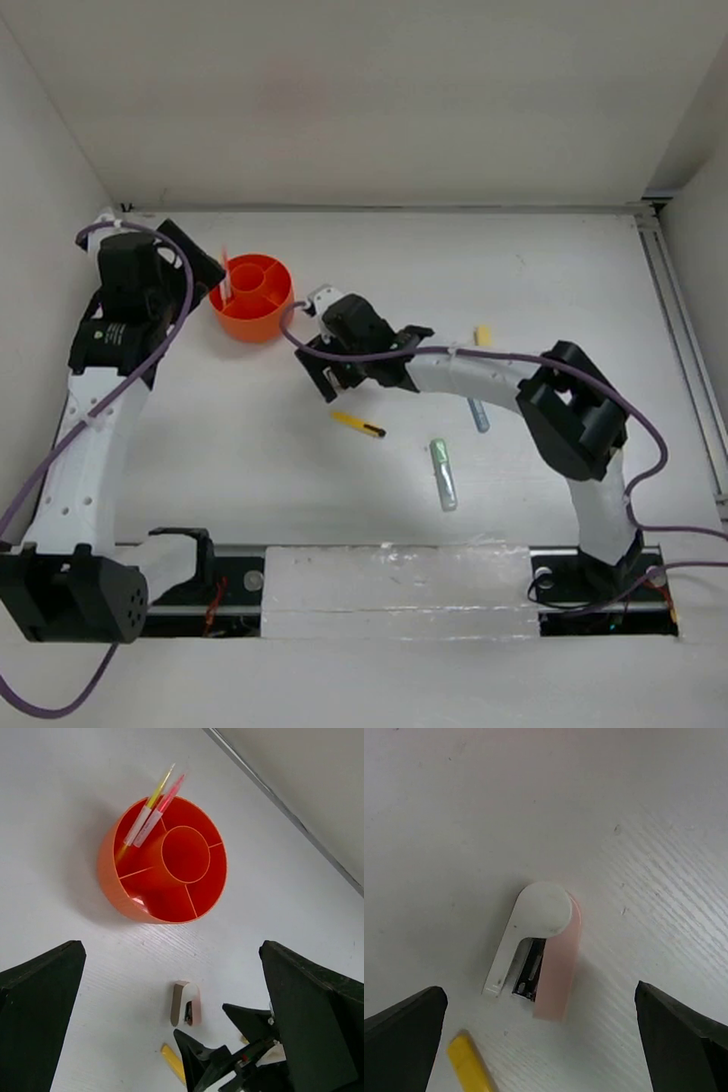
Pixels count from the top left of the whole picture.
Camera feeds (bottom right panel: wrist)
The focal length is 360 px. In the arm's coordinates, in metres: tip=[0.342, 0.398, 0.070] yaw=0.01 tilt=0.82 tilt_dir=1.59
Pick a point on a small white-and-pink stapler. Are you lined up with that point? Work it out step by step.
Small white-and-pink stapler: pixel (535, 951)
Spot straight below the gripper: (541, 986)
Gap right in the image ≈ -0.003 m
Gap up in the image ≈ 0.015 m
Image right, in the arm's axes = (cos(yaw), sin(yaw)) = (cos(0.01), sin(0.01)) = (1.000, 0.010)
Image up, in the arm's axes = (-sin(yaw), cos(yaw)) = (-0.010, 1.000)
Move = gap right × image right + gap up × image up = -0.003 × (1.000, 0.010) + 0.015 × (-0.010, 1.000) = (-0.003, 0.015) m
Target = tip + move = (0.342, 0.398) + (-0.003, 0.015) = (0.339, 0.413) m
Length of the move = √((-0.003)² + 0.015²) = 0.015 m
Lined up (within 0.02 m)? 0.015 < 0.02, so yes
